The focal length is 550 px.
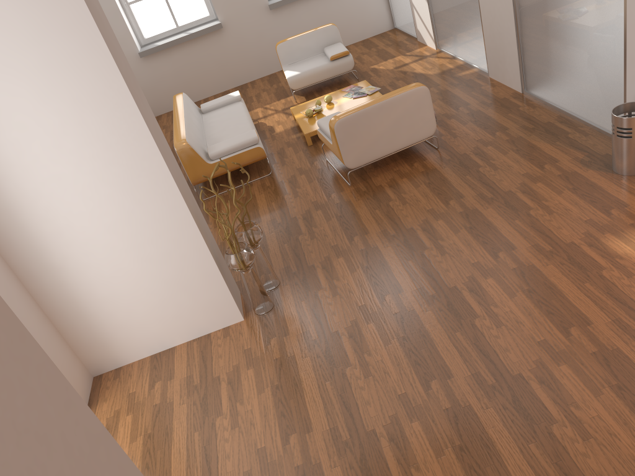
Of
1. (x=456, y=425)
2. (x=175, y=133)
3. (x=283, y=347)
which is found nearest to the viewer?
(x=456, y=425)

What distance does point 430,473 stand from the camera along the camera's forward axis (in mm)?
2518

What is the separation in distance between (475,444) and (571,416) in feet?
1.50

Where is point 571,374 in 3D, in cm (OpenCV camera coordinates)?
(126, 67, 272)

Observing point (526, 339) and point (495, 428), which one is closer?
point (495, 428)

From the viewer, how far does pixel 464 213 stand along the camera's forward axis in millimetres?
4117

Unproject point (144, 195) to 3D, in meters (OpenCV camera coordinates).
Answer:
(-1.02, -0.25, 3.26)

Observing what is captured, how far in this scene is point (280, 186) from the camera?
5.43 meters

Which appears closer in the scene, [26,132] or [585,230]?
[26,132]

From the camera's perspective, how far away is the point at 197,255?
353 cm

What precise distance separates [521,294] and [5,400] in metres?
2.88

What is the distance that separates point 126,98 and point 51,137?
18.3 inches

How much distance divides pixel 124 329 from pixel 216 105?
157 inches

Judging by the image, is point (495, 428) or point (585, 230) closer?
point (495, 428)

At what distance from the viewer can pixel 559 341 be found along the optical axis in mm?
2905

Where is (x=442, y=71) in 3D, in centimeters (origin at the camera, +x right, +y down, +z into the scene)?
(152, -203, 670)

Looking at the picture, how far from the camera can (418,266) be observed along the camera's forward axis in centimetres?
377

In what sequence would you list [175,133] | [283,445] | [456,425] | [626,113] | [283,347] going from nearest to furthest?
[456,425]
[283,445]
[283,347]
[626,113]
[175,133]

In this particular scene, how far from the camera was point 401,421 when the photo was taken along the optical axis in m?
2.79

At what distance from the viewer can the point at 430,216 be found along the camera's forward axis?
4.22 m

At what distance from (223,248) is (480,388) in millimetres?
2649

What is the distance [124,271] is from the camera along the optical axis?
11.4 ft

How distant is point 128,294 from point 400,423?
191 cm
